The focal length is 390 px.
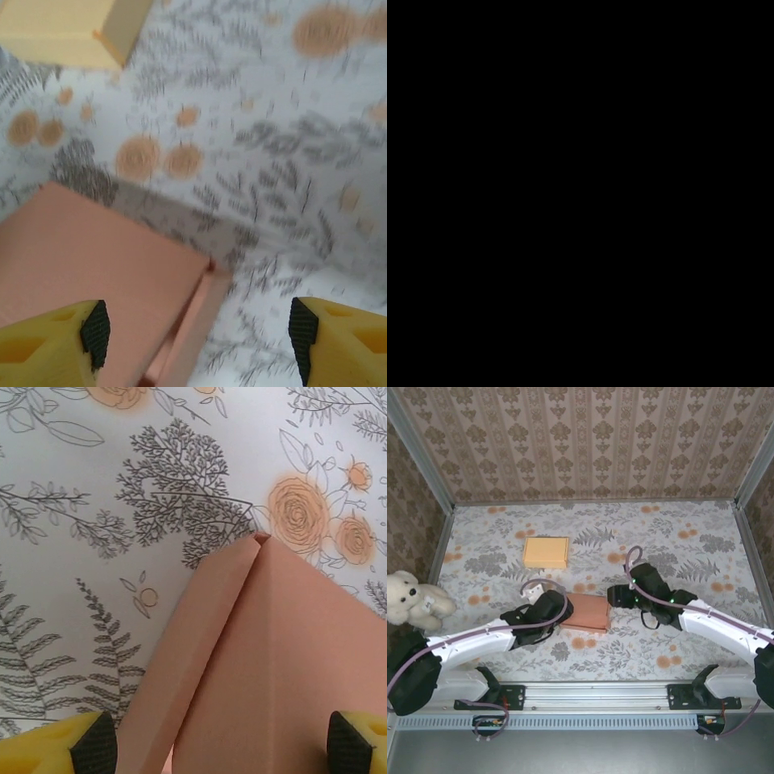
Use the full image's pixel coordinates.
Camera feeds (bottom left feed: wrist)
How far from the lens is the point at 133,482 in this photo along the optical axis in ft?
0.524

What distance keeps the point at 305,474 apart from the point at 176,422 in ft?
0.243

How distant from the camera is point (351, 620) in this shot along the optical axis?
0.136 m

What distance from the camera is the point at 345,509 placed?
214 mm

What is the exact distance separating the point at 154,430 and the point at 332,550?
10.9cm

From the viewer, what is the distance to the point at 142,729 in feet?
0.399

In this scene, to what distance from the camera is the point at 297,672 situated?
0.338ft

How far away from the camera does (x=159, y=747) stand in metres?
0.110

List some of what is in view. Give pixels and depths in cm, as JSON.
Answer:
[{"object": "box", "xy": [291, 677], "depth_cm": 10.1}]

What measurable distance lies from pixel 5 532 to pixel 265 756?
0.111 metres

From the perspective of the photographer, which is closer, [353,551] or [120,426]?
[120,426]

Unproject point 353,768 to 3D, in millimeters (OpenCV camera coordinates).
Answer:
(32, 37, 75)

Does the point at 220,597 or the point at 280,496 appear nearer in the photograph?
the point at 220,597

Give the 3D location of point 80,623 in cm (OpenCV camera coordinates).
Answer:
(-4.1, 1.6, 14.5)

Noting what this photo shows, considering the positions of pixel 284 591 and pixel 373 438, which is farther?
pixel 373 438

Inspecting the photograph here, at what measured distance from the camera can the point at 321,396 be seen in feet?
0.702

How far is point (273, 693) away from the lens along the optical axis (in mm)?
94

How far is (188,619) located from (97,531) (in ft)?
0.162
